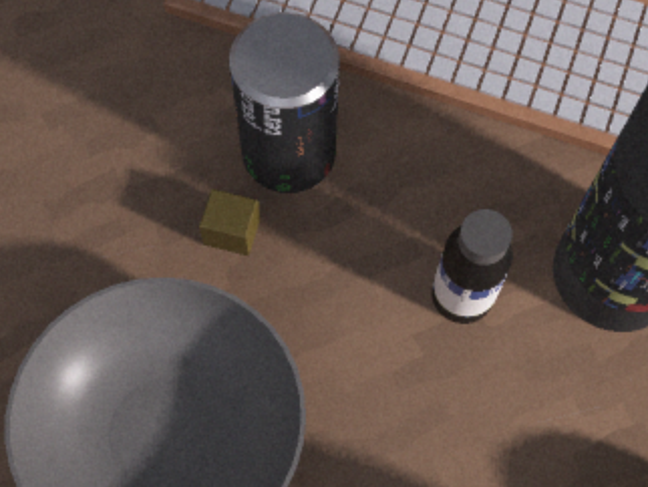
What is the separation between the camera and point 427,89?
2.477 ft

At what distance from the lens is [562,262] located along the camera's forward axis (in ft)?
2.255

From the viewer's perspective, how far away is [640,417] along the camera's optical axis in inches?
26.50

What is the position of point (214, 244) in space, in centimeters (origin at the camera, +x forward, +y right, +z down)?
(71.1, -7.4, 0.1)

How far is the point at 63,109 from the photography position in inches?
29.87

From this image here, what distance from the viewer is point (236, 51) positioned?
0.636 meters

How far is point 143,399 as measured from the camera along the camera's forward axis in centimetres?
67.1

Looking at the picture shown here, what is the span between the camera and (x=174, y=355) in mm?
680

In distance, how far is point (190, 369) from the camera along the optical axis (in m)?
0.678

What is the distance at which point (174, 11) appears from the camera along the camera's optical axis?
0.784 meters

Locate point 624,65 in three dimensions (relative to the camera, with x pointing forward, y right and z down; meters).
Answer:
(0.762, 0.217, -0.127)

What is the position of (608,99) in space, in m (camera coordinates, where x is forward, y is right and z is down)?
(0.747, 0.202, -0.101)
